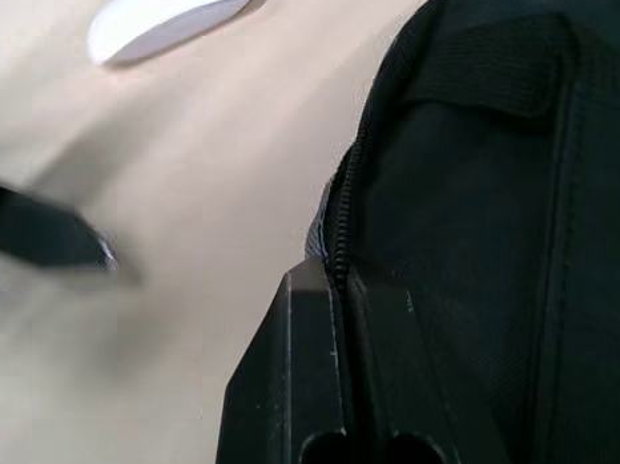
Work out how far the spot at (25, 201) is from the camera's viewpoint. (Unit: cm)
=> 20.8
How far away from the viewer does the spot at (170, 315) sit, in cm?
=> 19.4
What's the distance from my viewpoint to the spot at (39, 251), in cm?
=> 20.6
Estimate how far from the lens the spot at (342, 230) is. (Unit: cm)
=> 9.2
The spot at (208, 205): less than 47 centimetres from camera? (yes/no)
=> Yes
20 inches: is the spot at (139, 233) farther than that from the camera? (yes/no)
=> No
